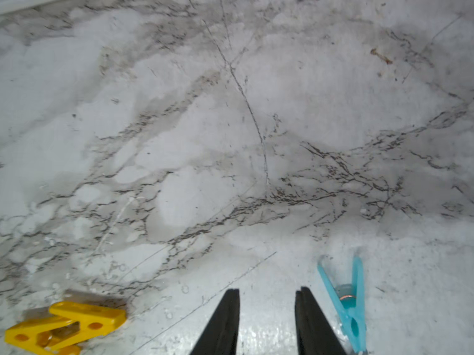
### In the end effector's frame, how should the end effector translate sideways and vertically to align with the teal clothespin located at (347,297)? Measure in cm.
It's 5.6 cm right and 4.7 cm down.

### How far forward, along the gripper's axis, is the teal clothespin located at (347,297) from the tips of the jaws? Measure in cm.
Around 3.8 cm to go.

